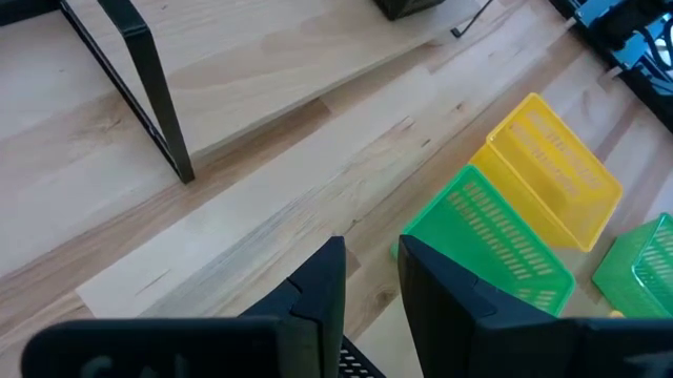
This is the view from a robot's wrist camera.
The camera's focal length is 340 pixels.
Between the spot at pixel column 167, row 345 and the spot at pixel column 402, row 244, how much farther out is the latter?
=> 2.5 inches
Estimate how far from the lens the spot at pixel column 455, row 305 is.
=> 2.5 inches
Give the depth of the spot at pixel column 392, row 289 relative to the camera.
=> 12.8 inches
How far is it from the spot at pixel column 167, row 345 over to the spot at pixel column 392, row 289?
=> 12.1 inches
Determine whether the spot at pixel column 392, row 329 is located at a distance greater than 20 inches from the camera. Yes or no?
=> no
